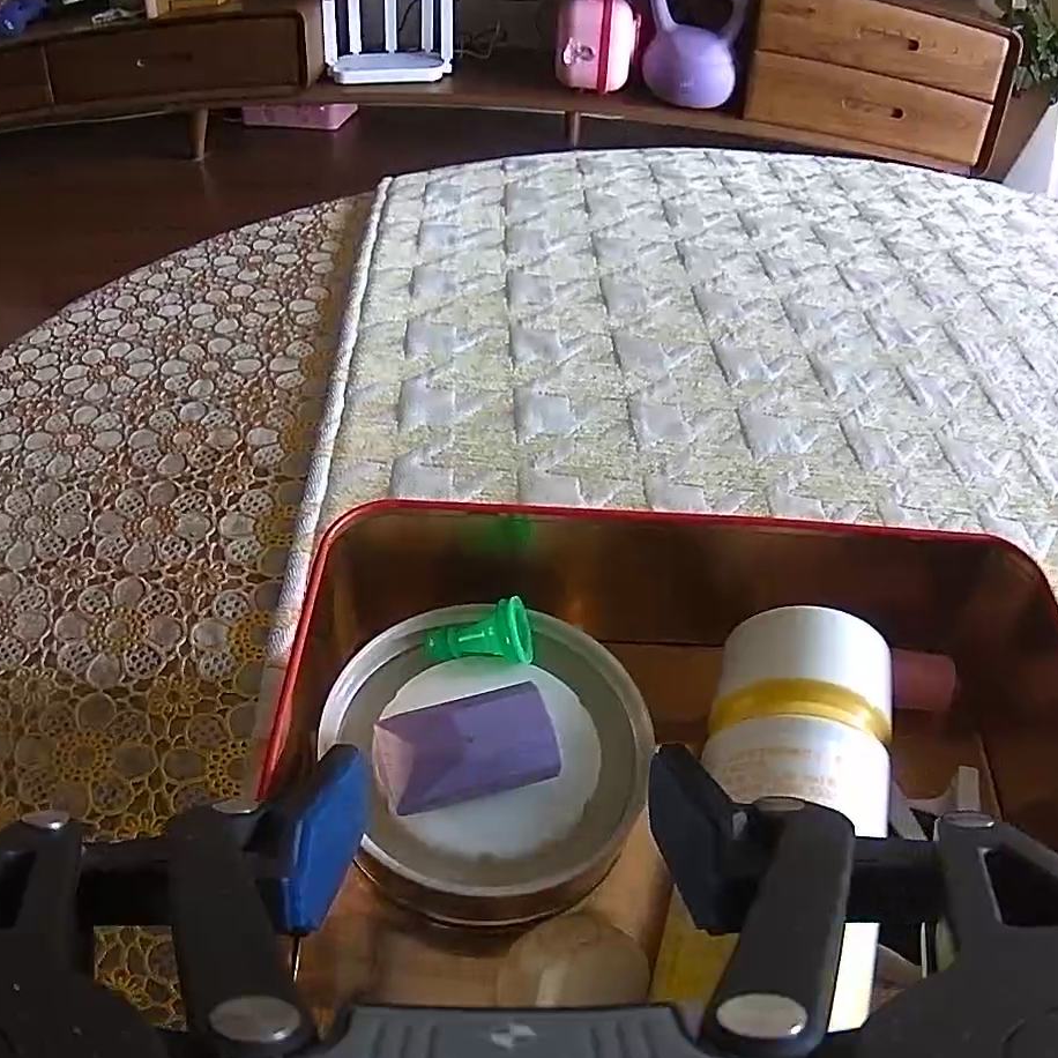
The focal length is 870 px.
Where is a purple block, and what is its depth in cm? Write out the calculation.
Position in the image: (463, 749)
Edge pixels: (452, 700), (477, 797)
Apparent size = sqrt((477 - 452)^2 + (797 - 700)^2) = 100 px
Real size: about 2.2 cm
Distance = focal length * real size / apparent size = 870 * 2.2 / 100 = 19.1 cm
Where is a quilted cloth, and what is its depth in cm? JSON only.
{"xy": [694, 332], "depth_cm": 36.1}
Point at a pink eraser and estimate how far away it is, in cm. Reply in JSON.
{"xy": [919, 676], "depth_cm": 22.0}
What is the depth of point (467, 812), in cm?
18.3
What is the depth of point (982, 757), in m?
0.212
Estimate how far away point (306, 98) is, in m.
1.482
